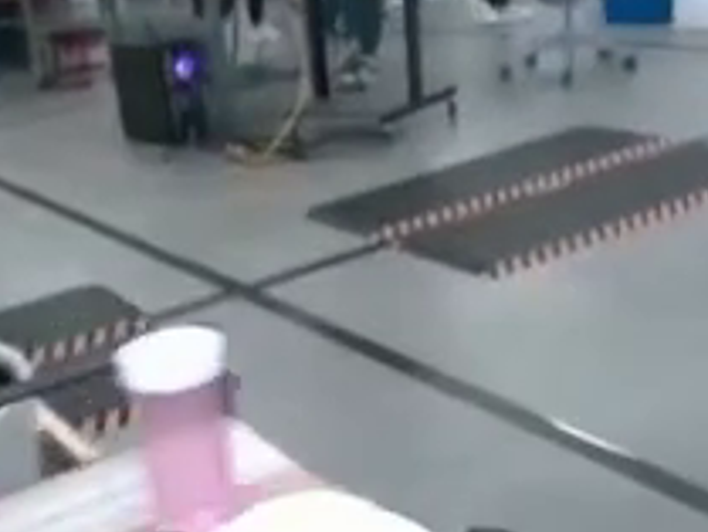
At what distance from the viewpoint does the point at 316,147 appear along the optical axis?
4.695 metres

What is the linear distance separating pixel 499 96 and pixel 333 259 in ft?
6.664

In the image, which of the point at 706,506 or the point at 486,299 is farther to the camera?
the point at 486,299

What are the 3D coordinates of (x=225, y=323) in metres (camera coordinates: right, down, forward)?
(-0.365, 0.163, 3.051)

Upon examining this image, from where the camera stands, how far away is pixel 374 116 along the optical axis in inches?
191.35

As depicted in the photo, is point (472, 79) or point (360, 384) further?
point (472, 79)

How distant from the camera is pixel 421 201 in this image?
12.696ft

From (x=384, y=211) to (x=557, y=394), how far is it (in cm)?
142.8

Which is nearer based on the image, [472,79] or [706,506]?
[706,506]

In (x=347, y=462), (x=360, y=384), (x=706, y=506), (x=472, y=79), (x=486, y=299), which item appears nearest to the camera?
(x=706, y=506)

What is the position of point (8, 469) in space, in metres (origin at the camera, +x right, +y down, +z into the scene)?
(-0.130, 0.076, 0.396)

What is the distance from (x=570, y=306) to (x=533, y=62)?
109.85 inches

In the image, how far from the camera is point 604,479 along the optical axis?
2156 millimetres

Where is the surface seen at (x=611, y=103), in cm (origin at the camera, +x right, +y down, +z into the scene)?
(106.9, -67.2, 493.0)

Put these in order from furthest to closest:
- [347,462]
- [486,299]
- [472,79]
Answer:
[472,79] > [486,299] > [347,462]

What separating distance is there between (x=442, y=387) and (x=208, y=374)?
2323 mm

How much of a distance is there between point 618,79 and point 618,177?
1.535 meters

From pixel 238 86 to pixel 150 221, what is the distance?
4.784ft

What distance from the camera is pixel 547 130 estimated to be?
455.5 cm

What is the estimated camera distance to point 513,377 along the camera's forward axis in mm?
2589

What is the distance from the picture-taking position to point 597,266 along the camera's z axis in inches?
126.35

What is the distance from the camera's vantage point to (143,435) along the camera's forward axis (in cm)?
27.5

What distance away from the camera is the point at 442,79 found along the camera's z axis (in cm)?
539.7
